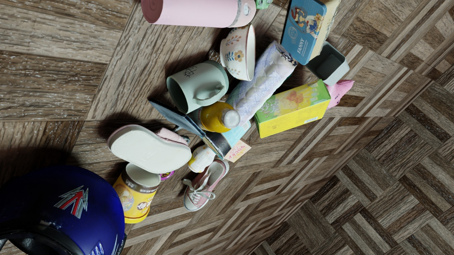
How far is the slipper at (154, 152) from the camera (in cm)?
75.6
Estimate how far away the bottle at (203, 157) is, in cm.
94.7
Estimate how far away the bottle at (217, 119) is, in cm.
70.9
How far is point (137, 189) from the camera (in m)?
0.757
